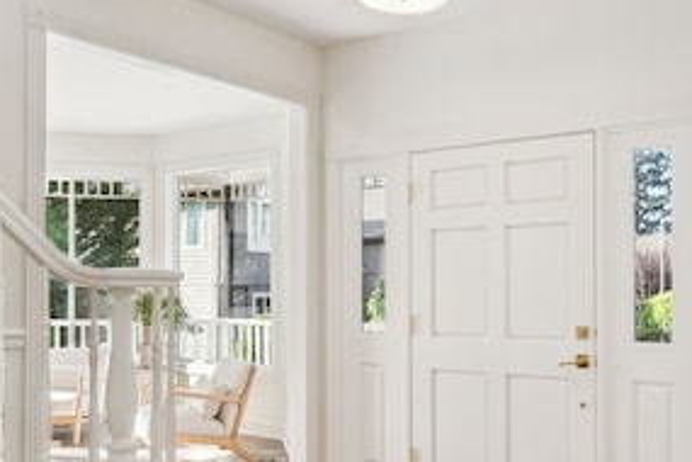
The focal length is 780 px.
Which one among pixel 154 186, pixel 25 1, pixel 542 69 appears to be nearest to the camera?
pixel 25 1

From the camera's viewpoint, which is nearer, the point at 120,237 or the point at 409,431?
the point at 409,431

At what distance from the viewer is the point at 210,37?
4105 mm

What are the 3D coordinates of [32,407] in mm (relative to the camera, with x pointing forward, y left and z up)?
(3059, 1217, -692)

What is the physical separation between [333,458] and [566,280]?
178 cm

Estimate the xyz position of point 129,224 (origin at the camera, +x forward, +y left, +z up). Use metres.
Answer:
(7.34, 1.98, 0.04)

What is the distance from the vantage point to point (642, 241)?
3.62 meters

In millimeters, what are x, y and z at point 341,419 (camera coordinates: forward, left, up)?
(4585, 25, -1127)

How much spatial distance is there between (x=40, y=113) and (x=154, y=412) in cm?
174

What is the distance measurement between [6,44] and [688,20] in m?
2.87

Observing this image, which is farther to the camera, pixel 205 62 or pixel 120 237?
pixel 120 237

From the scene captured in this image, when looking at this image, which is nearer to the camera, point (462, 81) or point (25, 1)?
point (25, 1)

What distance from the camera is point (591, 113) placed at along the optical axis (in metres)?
3.76

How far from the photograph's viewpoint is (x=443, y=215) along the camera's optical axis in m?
4.26

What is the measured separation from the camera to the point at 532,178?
156 inches

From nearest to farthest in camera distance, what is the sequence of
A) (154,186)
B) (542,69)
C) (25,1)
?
(25,1) < (542,69) < (154,186)

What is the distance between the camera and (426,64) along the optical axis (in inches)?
172

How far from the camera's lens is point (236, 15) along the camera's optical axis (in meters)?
4.25

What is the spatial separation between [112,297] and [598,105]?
261 centimetres

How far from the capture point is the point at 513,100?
13.2 ft

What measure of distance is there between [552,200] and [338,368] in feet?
5.33

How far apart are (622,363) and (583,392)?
9.5 inches

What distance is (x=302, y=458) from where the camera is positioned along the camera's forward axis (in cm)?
458
